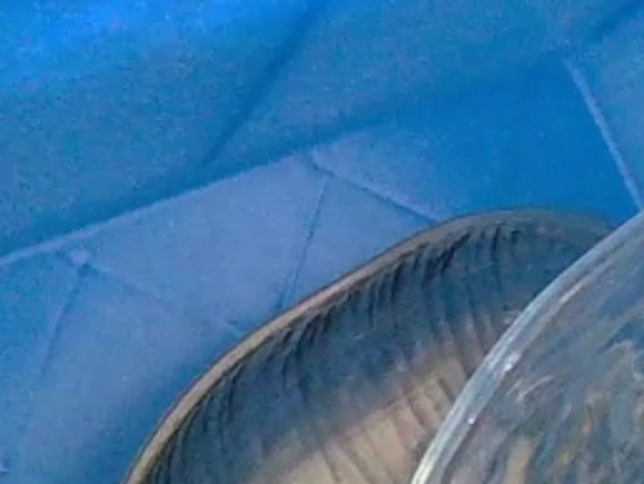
[request] What distance is the surface at <159, 480> from the camera at?
[reply] 13.8 cm.
[request] What's the distance from my viewpoint to the surface at <256, 234>?
[reply] 17.8 cm.
[request] Pick the nearer of the surface at <580, 189> and the surface at <216, 139>.
[reply] The surface at <216, 139>.
[request] Please report the distance between the lens and the surface at <279, 252>.
[reply] 17.9 cm.
[request] How far from the camera would you say the surface at <66, 470> is?
[reply] 15.4 cm.
[request] How far apart, point to point, are the surface at <216, 139> and the surface at <131, 166>?
[reply] 1.5 cm.
[request] Need depth of the surface at <131, 166> from the camera.
[reply] 14.5 cm.
[request] How far off is the surface at <279, 252> from the surface at <66, 470>?
[reply] 5.3 cm.
